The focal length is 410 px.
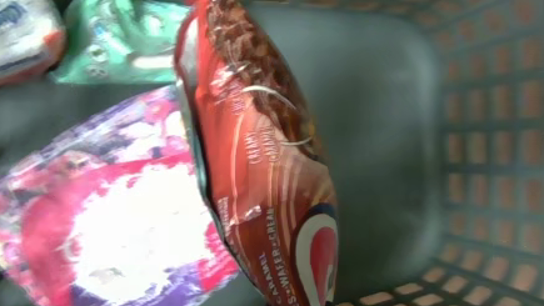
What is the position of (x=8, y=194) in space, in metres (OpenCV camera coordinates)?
(-0.131, 0.021, 0.207)

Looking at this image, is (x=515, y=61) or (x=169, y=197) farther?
(x=515, y=61)

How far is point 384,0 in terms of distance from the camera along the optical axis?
298mm

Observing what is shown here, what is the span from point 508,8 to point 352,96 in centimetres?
12.5

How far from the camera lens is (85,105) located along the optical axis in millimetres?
268

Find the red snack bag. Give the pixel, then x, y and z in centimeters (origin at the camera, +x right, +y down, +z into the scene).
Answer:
[264,194], at (-0.1, 0.8, 7.4)

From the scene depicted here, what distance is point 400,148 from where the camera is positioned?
0.35 metres

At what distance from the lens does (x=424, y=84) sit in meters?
0.35

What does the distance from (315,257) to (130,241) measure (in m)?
0.17

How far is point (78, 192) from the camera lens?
215 millimetres

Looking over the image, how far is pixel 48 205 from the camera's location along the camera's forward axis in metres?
0.21

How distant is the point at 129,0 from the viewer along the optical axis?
0.779 ft

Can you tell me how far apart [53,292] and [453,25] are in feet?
1.07

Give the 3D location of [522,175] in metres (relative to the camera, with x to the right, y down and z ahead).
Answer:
(0.186, 0.017, 0.290)

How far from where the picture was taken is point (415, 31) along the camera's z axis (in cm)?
34.0

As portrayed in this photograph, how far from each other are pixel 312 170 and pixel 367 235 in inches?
10.84

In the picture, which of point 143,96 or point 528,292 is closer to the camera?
point 143,96

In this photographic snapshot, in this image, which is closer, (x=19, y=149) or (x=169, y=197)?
(x=169, y=197)
